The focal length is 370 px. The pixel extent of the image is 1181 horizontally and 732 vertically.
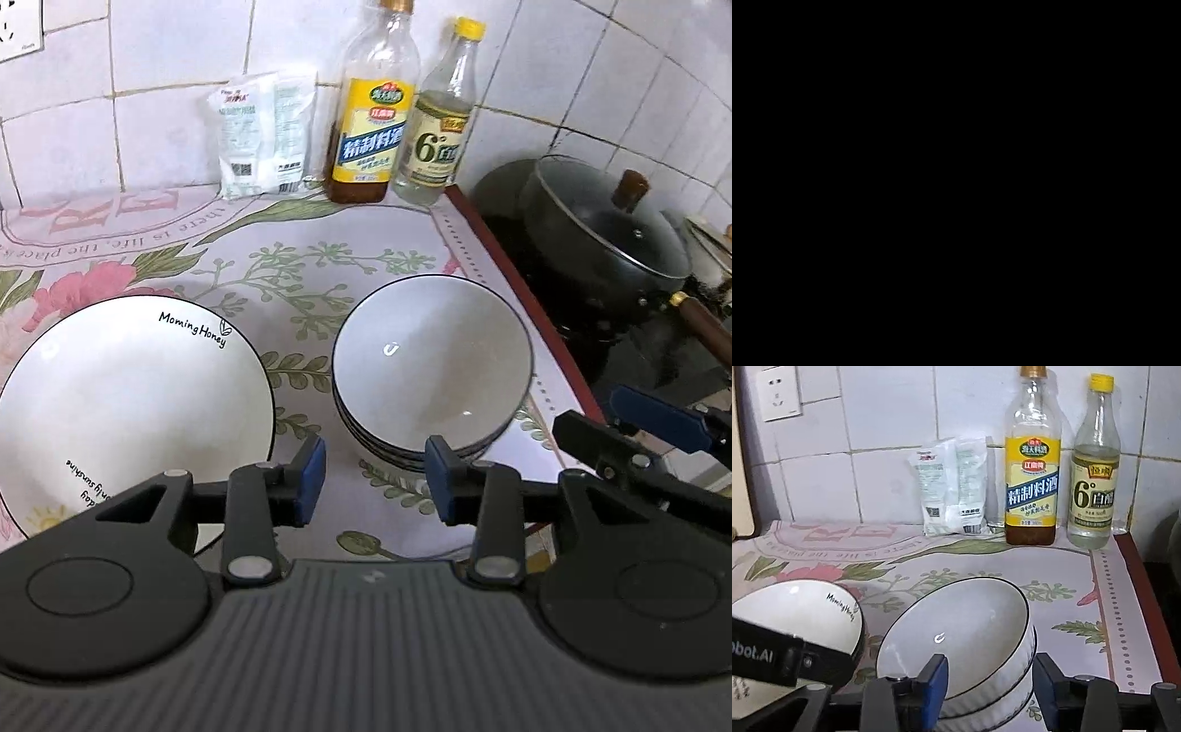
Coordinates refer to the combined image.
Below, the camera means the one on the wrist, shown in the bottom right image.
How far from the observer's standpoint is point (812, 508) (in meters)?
0.66

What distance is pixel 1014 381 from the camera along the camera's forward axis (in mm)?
481

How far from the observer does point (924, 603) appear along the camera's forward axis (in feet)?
0.99

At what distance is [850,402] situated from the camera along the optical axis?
1.769 feet

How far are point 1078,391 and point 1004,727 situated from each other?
43.6cm

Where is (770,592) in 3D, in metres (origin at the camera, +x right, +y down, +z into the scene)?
(-0.226, 0.048, 0.407)

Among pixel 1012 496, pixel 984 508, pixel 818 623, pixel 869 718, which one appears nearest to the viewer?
pixel 869 718

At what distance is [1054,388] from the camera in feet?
1.56

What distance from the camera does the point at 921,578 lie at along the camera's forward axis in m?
0.49

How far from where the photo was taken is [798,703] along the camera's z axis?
0.268 feet

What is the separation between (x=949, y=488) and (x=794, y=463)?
0.979ft

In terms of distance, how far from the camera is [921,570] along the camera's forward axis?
1.646ft

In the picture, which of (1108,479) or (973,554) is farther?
(973,554)

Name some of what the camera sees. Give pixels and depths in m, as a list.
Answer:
- wide bowl [796,608]: 0.410 m

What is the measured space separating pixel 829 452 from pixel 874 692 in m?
0.58

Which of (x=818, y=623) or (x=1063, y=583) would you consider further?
(x=1063, y=583)

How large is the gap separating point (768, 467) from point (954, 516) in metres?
0.38

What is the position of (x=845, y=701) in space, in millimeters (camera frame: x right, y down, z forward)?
(-29, 39, 87)
